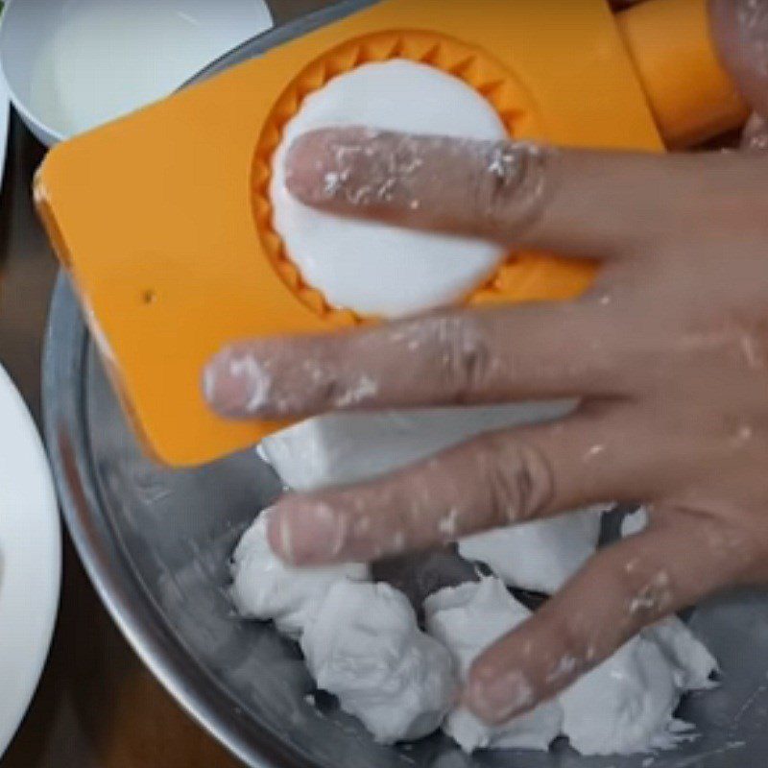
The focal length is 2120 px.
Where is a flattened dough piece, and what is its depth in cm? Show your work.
Location: (373, 246)
Edges: (373, 313), (398, 60)
Apparent size = √((398 - 373)² + (313 - 60)²) = 254 px
Real size ≈ 5.1 cm
Depth = focal length · real size / apparent size = 2120 · 5.1 / 254 = 42.6 cm
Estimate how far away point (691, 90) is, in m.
0.437
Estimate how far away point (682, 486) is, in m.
0.406
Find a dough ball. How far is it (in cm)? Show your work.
Location: (467, 642)
Edges: (461, 585), (515, 746)
Apparent size = √((515 - 461)² + (746 - 585)²) = 170 px
Real size ≈ 3.8 cm
Depth = focal length · real size / apparent size = 2120 · 3.8 / 170 = 47.4 cm
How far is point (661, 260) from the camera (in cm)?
40.7
